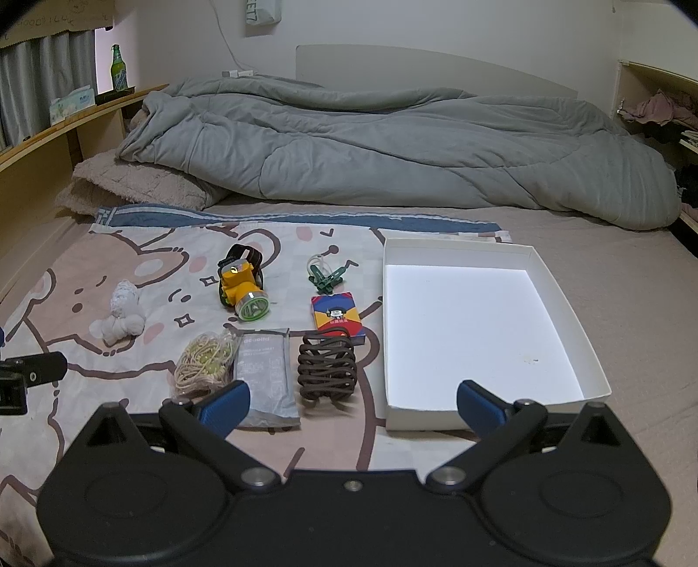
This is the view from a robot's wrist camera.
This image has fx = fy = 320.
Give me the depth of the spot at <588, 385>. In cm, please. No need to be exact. It's about 33 centimeters away.
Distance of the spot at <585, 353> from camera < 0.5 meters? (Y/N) Y
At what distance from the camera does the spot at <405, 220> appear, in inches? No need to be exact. About 26 inches.
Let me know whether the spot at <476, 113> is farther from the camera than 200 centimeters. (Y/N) N
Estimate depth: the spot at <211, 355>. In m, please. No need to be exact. 0.35 meters from the camera.
